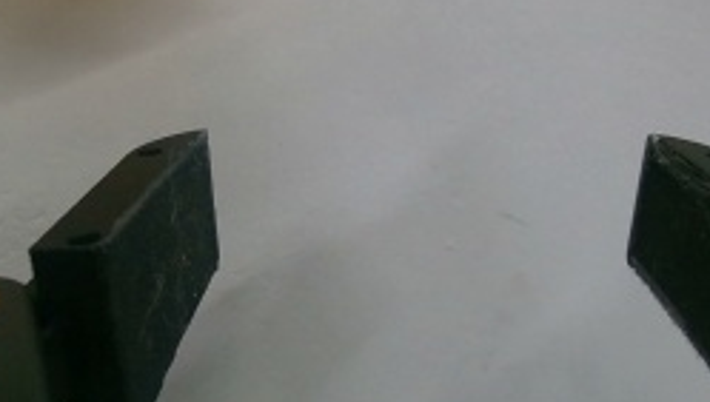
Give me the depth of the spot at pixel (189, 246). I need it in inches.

Its depth is about 3.8 in.

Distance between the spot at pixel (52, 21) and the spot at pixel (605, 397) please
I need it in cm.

Just about 15.8 cm.

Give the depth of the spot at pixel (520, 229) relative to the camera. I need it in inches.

The depth is 6.0 in.

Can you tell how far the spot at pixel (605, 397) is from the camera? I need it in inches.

I'd estimate 5.4 in.

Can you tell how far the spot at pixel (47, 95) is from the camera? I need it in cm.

14.5 cm, roughly.

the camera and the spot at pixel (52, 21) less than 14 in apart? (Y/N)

Y

